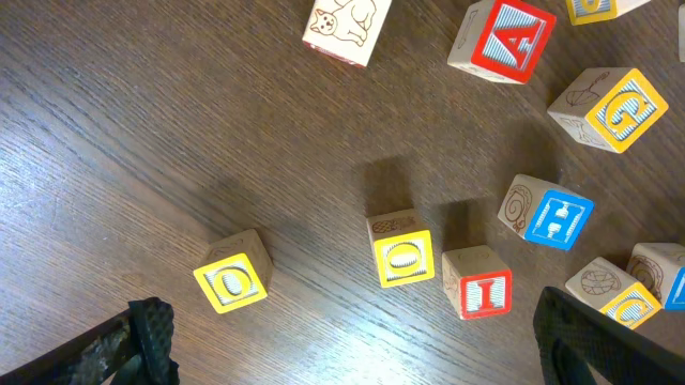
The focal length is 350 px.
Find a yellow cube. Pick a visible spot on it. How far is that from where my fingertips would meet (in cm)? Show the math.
Where the fingertips would meet: at (338, 316), depth ≈ 9.5 cm
Yellow cube: at (398, 230), depth ≈ 18.8 cm
Ahead = object depth - fingertip depth = 18.8 - 9.5 = 9.3 cm
Right of the fingertips ≈ 3.1 cm
Down from the fingertips ≈ -1.4 cm
Straight-line distance = √(ahead² + right² + down²) = √(9.3² + 3.1² + (-1.4)²) = 9.9 cm
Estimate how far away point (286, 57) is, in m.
0.18
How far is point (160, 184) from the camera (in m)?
0.20
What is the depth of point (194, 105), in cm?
18.5
